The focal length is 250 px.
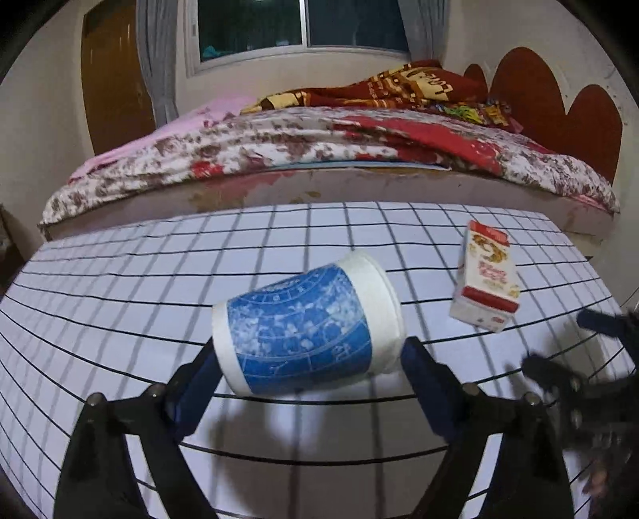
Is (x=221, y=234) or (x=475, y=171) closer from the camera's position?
(x=221, y=234)

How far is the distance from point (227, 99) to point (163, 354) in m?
1.578

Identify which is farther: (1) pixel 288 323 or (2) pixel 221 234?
(2) pixel 221 234

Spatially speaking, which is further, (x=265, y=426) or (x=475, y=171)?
(x=475, y=171)

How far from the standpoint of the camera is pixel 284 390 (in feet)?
0.373

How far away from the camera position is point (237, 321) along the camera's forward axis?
109 millimetres

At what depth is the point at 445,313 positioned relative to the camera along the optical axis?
17.4 cm

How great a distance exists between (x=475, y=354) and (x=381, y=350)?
94mm

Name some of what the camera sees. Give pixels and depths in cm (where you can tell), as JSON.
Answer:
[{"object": "bed", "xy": [319, 151], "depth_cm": 33.7}, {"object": "table", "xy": [120, 279], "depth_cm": 22.3}, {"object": "scalloped red headboard", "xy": [559, 107]}]

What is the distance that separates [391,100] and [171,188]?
111.9 centimetres

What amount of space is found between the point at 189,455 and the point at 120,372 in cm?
9.4

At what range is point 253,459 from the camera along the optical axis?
0.105 metres

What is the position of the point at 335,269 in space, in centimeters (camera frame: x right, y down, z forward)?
(1.2, -0.2, 12.5)

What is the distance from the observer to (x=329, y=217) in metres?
0.289

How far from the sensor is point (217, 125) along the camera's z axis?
0.336m

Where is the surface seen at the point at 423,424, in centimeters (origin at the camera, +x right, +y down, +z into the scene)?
(6.6, 9.1, 11.4)

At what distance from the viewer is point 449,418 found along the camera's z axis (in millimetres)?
62

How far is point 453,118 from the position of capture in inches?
33.14
